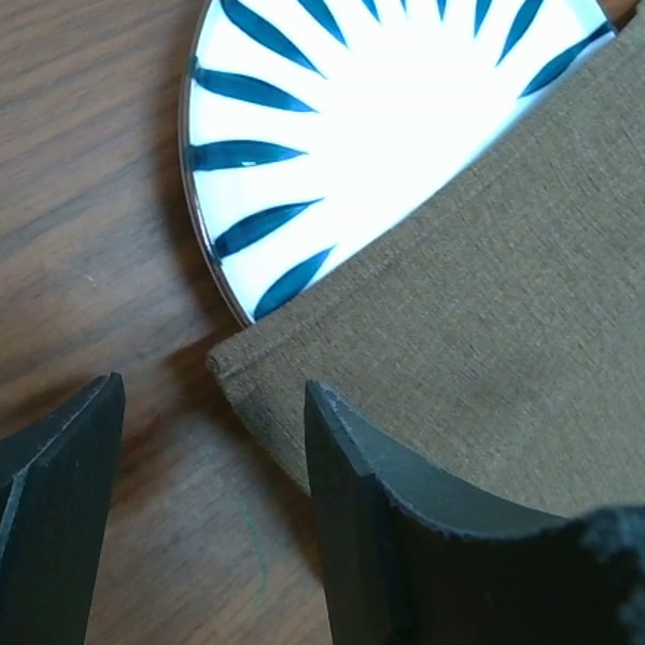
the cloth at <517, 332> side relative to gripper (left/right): Right.
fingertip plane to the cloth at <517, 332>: 5.3 centimetres.
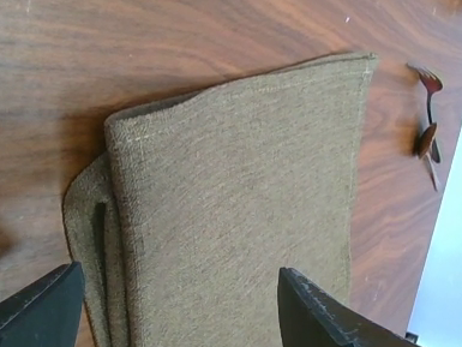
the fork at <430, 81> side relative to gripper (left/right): Right.
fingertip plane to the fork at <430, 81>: 29.0 centimetres.
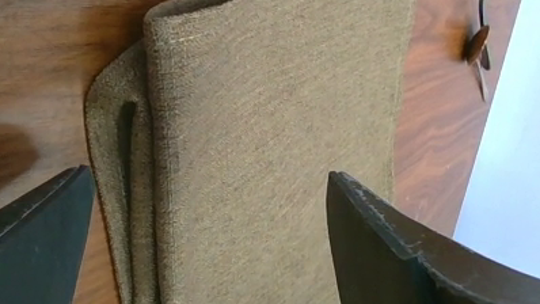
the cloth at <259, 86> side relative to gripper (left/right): Right.
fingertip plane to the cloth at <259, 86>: 7.4 centimetres.
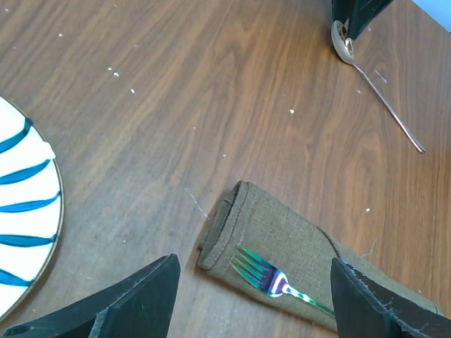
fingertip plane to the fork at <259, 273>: 6.3 centimetres.
